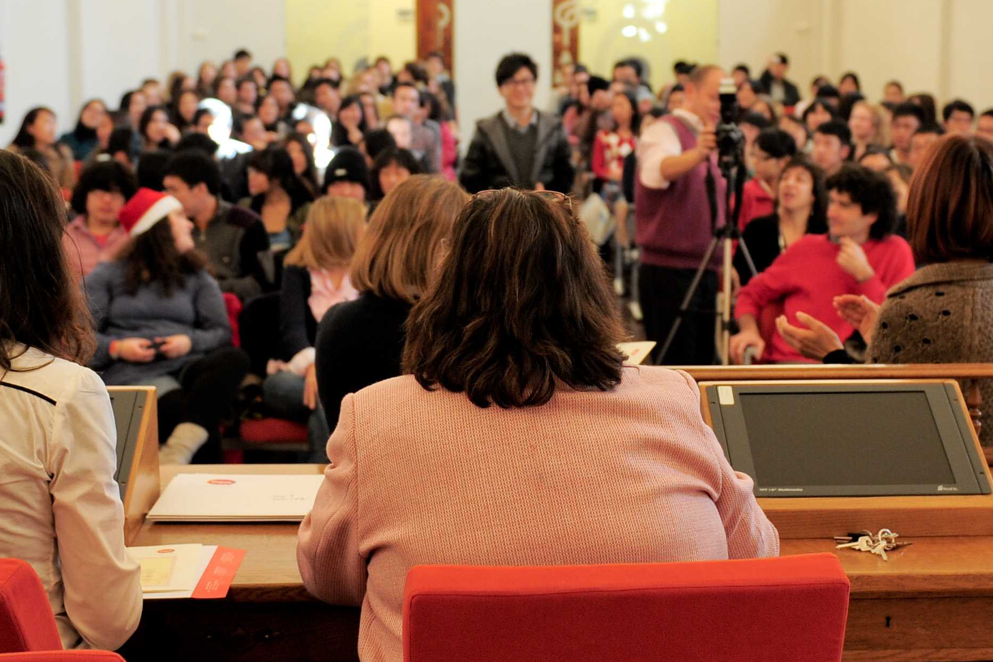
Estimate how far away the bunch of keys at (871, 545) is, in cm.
301.4
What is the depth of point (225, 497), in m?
3.332
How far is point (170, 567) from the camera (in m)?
2.914
